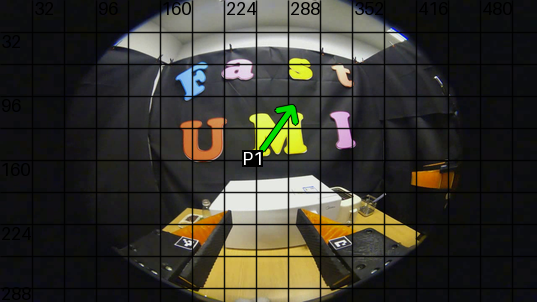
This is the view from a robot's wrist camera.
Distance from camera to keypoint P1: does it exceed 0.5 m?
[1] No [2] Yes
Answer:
2
